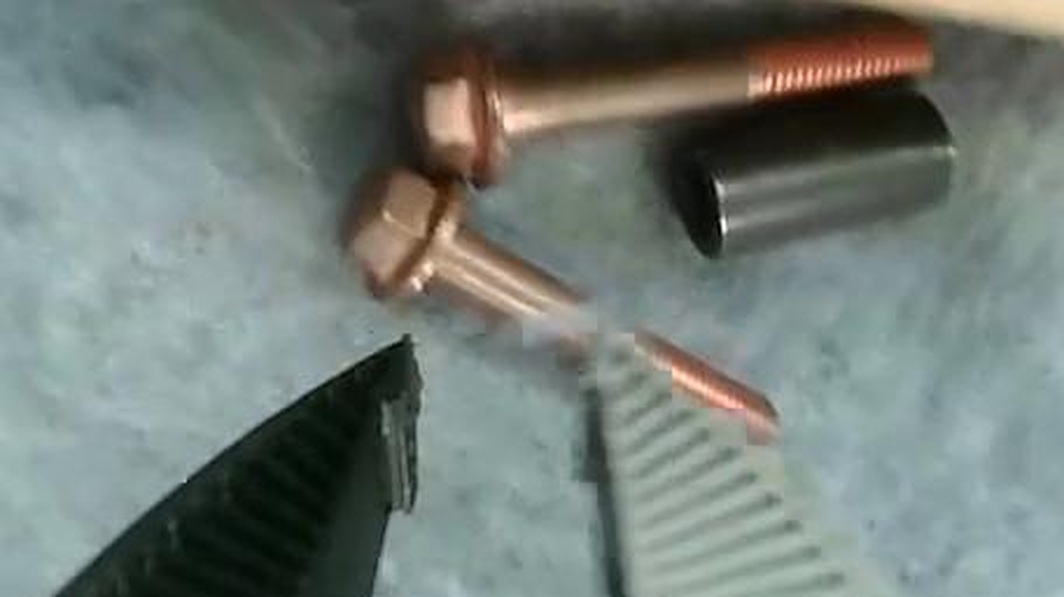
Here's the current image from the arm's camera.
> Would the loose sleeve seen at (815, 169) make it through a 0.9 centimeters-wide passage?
Nope
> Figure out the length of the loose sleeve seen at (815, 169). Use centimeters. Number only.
4.1
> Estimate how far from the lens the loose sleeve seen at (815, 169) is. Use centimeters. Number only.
15.0
